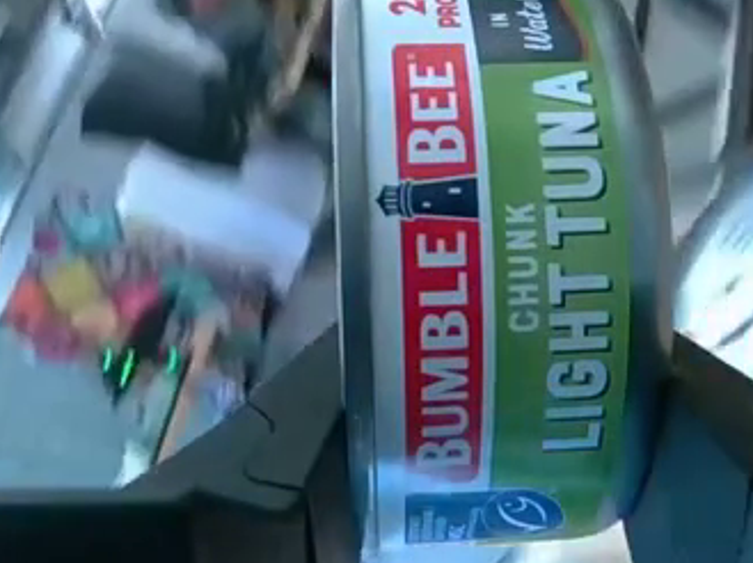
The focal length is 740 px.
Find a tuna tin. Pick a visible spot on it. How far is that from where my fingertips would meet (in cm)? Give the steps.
Where the fingertips would meet: at (488, 344), depth ≈ 11.0 cm
Tuna tin: at (502, 243), depth ≈ 7.6 cm
Ahead = object depth − fingertip depth = 7.6 − 11.0 = -3.4 cm
Right of the fingertips ≈ -0.2 cm
Down from the fingertips ≈ -1.6 cm
Distance = √(ahead² + right² + down²) = √((-3.4)² + (-0.2)² + (-1.6)²) = 3.8 cm
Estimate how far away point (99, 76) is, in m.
3.785
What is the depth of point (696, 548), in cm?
7.0
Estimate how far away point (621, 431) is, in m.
0.079
